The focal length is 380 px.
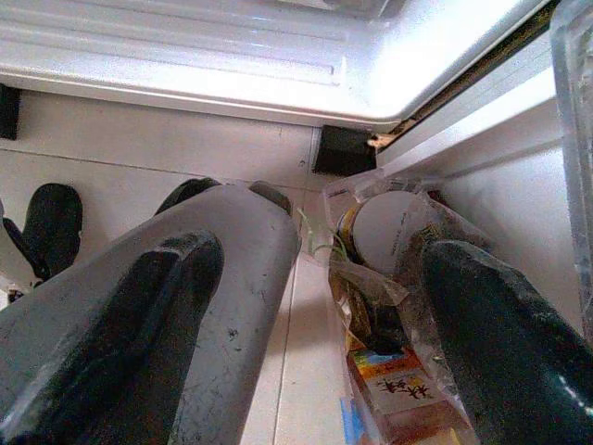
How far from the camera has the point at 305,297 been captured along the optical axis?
1.985 feet

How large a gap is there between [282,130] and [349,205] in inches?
6.15

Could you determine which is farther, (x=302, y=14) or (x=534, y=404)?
(x=302, y=14)

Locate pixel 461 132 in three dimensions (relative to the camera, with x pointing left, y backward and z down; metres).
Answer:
(-0.122, -0.278, -0.064)

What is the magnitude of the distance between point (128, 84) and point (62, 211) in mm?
235

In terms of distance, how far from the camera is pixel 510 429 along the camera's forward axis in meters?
0.07

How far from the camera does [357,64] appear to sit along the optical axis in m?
0.44

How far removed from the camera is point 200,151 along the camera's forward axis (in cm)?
58.5

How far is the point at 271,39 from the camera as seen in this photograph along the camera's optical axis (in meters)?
0.43

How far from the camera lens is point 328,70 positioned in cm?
45.2

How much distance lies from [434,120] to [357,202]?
0.851 feet

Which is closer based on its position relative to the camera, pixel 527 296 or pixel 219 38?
pixel 527 296

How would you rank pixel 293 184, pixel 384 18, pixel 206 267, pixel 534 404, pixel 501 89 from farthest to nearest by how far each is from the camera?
pixel 293 184 > pixel 384 18 > pixel 501 89 > pixel 206 267 > pixel 534 404

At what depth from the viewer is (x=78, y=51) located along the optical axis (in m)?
0.44

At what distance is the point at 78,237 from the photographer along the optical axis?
583 mm

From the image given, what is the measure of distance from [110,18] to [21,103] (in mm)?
270

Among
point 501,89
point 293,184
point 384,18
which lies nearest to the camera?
point 501,89

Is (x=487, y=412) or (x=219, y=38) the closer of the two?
(x=487, y=412)

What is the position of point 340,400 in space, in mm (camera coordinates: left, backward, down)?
(-72, -617, 300)

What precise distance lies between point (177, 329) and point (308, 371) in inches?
23.41

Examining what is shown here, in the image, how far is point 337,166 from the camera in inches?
22.83

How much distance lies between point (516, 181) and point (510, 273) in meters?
0.20

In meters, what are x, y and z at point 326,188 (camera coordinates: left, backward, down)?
(-0.047, -0.589, -0.046)
